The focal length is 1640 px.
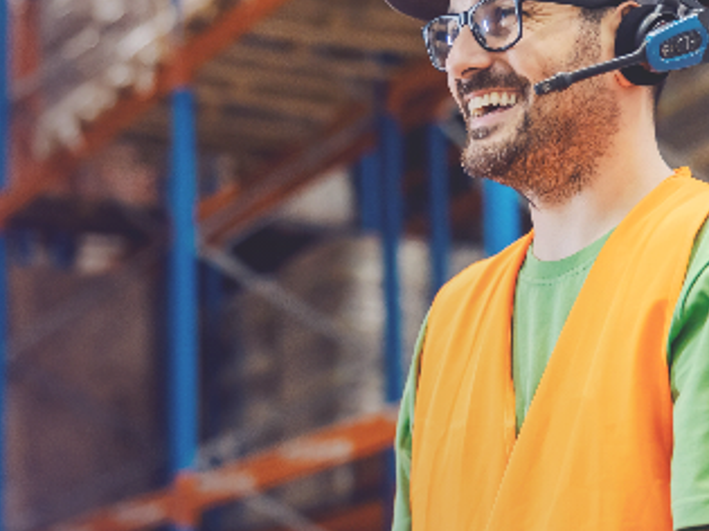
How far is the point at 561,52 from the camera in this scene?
180cm

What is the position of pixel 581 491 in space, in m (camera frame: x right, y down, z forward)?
(0.22, 0.22, 1.58)

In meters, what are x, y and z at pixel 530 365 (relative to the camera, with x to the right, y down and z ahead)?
(0.20, 0.11, 1.81)

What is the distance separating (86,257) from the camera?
10.8 metres

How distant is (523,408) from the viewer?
1783 mm

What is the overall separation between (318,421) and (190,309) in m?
0.99

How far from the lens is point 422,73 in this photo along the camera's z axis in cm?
789

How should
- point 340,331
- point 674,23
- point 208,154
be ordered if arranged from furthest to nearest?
point 208,154 → point 340,331 → point 674,23

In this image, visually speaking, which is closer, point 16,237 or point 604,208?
point 604,208

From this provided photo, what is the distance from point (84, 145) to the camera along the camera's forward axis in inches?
333

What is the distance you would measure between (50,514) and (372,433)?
2.90 m

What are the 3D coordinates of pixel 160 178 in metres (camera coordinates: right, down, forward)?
(-1.11, -0.50, 9.55)

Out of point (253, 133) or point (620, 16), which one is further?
point (253, 133)

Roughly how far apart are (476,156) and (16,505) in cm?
726

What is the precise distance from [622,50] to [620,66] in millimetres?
70

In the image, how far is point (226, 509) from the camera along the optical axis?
904cm

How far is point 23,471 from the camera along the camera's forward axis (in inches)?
344

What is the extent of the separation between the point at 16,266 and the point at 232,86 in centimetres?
194

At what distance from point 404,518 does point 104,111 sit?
21.0 ft

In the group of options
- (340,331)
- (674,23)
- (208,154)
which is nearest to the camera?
(674,23)

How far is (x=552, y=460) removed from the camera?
1626mm

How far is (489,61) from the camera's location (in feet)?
5.99

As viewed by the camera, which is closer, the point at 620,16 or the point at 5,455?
the point at 620,16
